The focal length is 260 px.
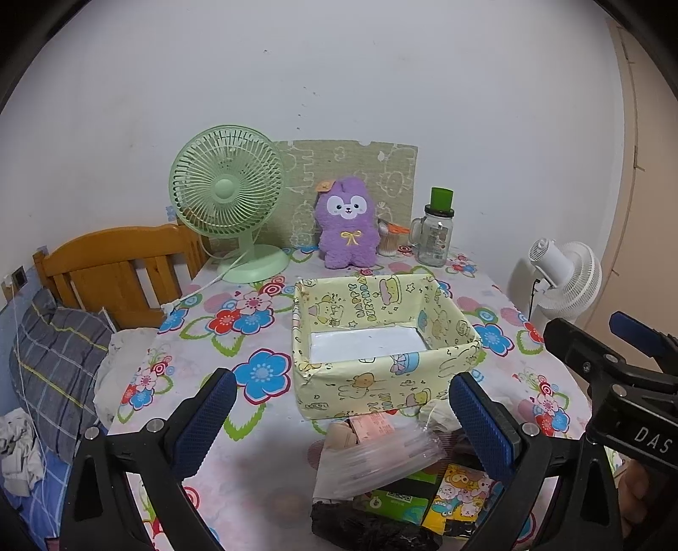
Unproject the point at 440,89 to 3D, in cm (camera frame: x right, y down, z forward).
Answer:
(25.8, -54.0, 48.4)

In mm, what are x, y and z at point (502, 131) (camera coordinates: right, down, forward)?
(473, -486, 545)

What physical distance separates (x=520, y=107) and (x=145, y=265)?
4.123ft

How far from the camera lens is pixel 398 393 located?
0.26 metres

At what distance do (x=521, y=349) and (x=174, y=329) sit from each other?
610 mm

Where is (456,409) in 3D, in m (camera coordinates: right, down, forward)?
(0.051, 0.050, 0.100)

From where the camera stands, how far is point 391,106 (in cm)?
51.3

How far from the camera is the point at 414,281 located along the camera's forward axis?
0.37m

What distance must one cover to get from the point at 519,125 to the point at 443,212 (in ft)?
1.51

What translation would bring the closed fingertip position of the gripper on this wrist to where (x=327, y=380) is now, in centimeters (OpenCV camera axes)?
(-1.2, 4.1, 9.4)

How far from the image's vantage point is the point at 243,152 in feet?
1.21

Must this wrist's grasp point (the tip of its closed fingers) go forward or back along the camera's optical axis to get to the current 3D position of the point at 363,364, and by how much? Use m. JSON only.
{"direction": "forward", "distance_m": 0.094}

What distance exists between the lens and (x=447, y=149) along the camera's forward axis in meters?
0.58

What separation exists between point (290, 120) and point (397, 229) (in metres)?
0.38

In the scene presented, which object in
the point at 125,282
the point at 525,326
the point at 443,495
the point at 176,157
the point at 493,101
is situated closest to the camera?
the point at 443,495

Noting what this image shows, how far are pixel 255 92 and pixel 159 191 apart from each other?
370 mm

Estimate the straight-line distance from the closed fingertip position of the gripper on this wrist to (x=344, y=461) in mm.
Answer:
143

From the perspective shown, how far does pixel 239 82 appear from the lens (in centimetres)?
43.6

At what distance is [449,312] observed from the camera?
30.6 cm

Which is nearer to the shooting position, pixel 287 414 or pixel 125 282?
pixel 287 414

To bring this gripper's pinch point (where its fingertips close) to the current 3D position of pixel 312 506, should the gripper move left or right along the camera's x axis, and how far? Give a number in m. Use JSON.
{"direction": "left", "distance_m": 0.028}

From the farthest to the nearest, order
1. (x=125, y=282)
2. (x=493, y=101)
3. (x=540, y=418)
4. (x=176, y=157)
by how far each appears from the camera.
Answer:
(x=125, y=282)
(x=493, y=101)
(x=176, y=157)
(x=540, y=418)

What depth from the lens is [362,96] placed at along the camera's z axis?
0.49 metres

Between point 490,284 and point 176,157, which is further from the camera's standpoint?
point 490,284

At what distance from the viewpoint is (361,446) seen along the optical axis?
0.22 meters

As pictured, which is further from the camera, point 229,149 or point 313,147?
point 313,147

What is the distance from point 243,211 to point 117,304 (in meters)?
0.71
